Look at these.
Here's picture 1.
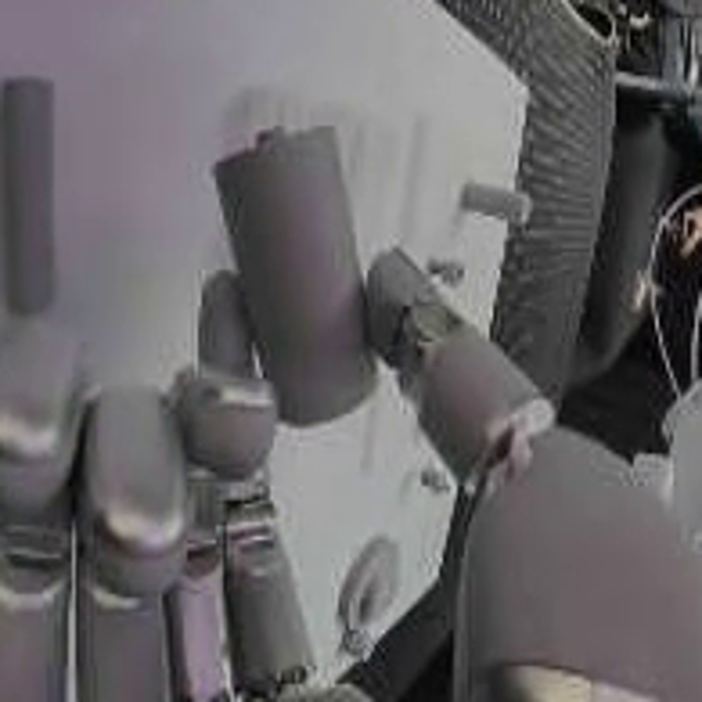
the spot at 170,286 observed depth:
0.166 metres
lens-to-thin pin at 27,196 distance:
0.108 metres
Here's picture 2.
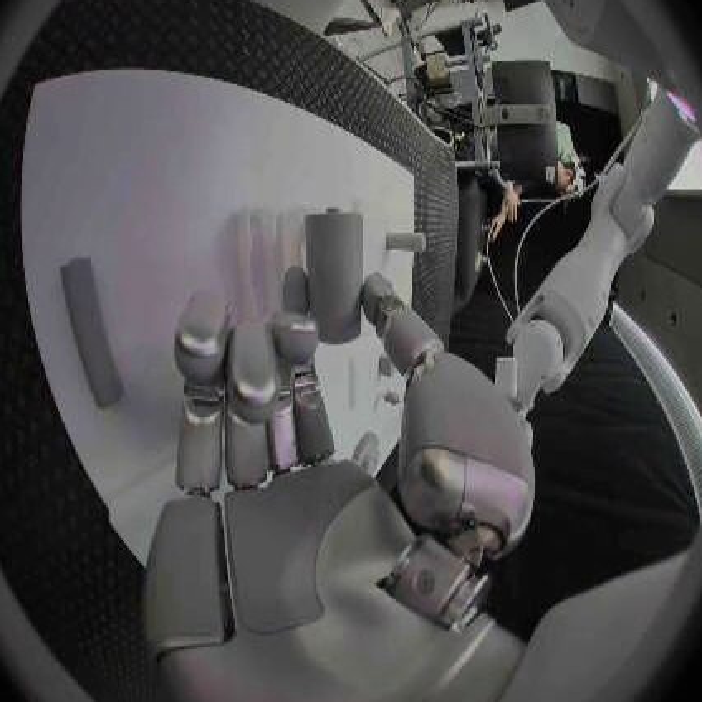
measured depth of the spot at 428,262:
0.385 metres
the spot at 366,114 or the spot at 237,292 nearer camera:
the spot at 237,292
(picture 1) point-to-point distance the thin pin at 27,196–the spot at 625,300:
1.446 metres
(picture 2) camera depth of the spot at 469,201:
1.023 metres
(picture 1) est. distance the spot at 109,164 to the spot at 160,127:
0.020 metres
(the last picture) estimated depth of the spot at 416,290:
0.350 metres
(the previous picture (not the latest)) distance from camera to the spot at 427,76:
0.252 metres
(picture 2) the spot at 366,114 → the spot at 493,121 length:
1.071 metres
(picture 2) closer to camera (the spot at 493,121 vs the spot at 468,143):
the spot at 493,121
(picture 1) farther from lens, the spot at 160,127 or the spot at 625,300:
the spot at 625,300
